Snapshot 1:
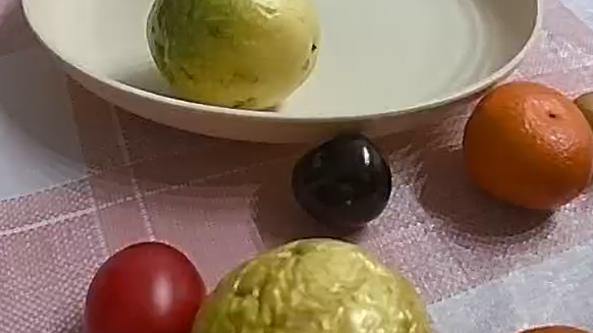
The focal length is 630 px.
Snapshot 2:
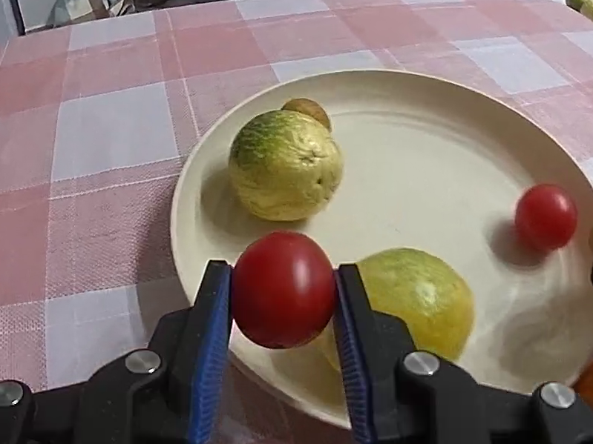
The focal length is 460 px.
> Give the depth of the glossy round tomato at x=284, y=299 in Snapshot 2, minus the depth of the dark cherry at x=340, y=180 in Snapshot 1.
-5.5 cm
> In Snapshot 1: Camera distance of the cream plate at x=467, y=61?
22.7 cm
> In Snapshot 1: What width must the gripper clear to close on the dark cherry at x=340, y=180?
2.6 cm
